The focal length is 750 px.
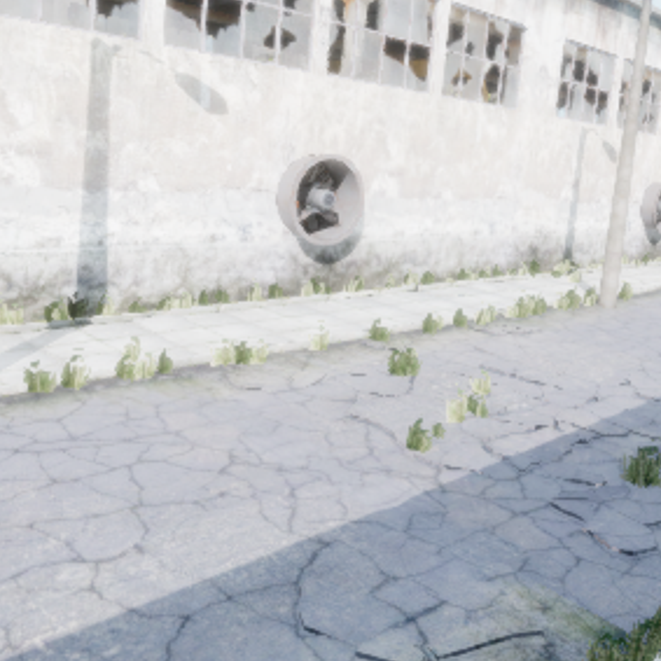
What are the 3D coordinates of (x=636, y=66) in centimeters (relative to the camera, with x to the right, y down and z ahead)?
(821, -712, 1843)

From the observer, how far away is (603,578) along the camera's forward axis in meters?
7.25

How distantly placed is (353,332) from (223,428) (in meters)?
5.17

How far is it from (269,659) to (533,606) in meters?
2.35

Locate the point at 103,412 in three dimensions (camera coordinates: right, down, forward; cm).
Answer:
(-292, 103, 1097)

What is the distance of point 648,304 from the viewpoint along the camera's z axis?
68.7 ft

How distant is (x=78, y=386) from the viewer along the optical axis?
11.8 m

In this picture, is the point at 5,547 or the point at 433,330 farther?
the point at 433,330

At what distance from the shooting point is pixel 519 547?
777cm

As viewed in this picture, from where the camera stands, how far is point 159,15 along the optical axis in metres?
15.0

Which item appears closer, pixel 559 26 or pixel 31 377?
pixel 31 377

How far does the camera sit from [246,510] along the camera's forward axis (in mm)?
8436

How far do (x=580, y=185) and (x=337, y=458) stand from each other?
19539mm

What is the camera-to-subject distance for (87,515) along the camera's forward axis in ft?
27.2

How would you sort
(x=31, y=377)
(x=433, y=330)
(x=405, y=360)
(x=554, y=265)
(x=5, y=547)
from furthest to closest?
1. (x=554, y=265)
2. (x=433, y=330)
3. (x=405, y=360)
4. (x=31, y=377)
5. (x=5, y=547)

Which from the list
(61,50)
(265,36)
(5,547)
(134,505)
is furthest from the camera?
(265,36)

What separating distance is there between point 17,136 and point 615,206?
46.8ft

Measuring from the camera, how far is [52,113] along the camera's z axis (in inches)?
567

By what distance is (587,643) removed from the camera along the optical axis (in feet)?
20.7

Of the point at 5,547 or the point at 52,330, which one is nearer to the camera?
the point at 5,547

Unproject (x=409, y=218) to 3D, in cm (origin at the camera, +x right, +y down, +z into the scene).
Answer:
(229, -318, 2069)

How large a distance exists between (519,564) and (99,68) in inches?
469

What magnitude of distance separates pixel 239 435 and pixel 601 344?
9.22 meters
